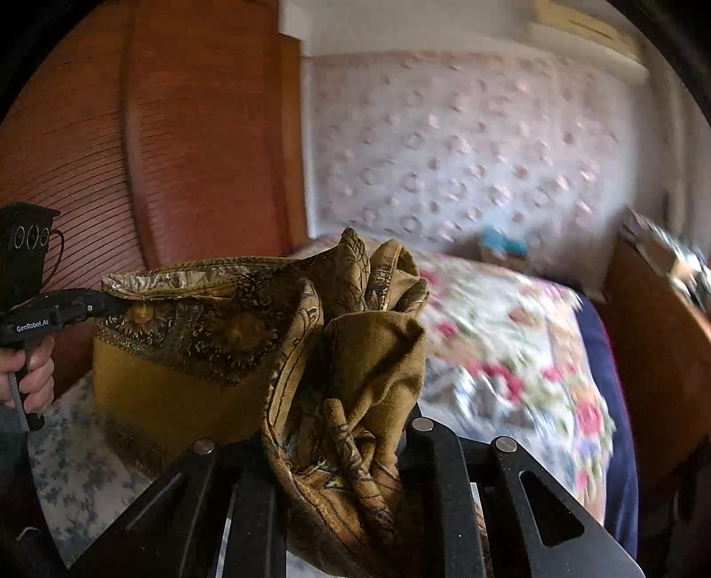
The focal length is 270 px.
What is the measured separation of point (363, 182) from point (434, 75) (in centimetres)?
98.8

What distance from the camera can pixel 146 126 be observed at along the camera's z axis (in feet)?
1.725

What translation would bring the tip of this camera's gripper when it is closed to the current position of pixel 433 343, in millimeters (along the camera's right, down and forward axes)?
(233, 73, 632)

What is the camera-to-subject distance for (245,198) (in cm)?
100.5

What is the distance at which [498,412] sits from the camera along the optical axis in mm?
532

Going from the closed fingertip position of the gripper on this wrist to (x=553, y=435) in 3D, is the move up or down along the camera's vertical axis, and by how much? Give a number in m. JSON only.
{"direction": "down", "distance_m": 0.265}

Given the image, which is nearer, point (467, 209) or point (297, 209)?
point (297, 209)

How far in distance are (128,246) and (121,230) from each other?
0.189 ft

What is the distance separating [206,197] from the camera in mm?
834

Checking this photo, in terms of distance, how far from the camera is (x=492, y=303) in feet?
3.131

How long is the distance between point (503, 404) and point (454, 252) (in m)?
1.518

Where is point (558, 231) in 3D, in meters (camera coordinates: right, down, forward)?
(1.412, -0.506, 1.438)

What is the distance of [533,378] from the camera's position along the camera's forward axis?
616 millimetres

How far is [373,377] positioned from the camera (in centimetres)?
8.3

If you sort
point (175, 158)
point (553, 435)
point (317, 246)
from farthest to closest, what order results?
point (317, 246) → point (175, 158) → point (553, 435)

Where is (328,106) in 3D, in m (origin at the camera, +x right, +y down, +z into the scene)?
(-0.181, -1.521, 1.705)

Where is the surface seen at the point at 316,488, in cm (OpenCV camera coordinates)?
(-1.0, 5.0, 6.3)

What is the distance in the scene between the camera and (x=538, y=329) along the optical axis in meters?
0.803

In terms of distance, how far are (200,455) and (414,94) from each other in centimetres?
205.9

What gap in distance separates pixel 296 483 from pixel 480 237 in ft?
6.531

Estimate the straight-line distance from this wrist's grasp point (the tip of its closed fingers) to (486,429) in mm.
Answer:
515

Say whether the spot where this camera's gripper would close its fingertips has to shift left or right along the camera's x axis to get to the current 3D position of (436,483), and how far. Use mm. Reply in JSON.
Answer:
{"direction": "right", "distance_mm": 20}

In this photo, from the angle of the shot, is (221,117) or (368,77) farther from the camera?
(368,77)

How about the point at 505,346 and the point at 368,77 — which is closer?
the point at 505,346

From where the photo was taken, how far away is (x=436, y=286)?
105.8 cm

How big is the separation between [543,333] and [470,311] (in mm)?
288

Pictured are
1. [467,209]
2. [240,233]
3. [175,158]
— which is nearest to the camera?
[175,158]
